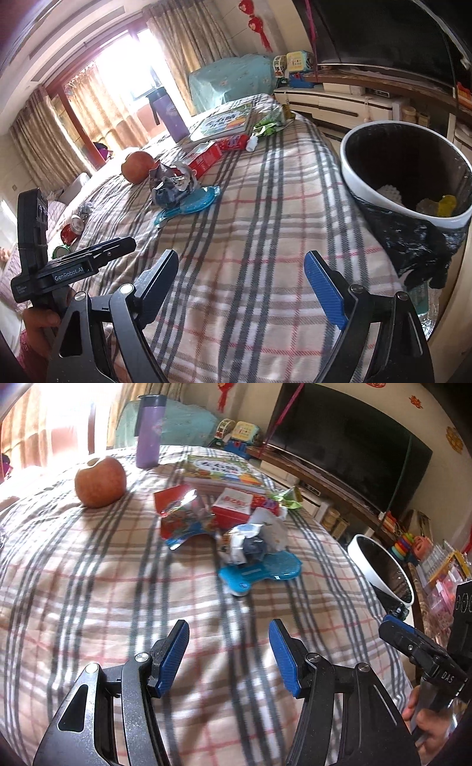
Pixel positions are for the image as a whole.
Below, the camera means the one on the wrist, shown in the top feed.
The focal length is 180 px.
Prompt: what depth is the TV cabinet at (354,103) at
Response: Approx. 33 inches.

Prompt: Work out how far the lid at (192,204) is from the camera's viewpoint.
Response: Approx. 9 inches.

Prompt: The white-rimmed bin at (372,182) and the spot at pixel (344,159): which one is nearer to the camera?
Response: The spot at pixel (344,159).

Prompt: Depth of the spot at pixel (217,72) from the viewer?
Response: Approx. 65 inches.

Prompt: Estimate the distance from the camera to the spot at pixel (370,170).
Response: Approx. 9 inches.

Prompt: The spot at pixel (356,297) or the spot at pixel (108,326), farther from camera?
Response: The spot at pixel (108,326).

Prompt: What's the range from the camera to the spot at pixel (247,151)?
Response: Approx. 12 inches.

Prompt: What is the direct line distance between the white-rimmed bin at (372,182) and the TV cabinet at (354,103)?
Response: Approx. 39 inches.

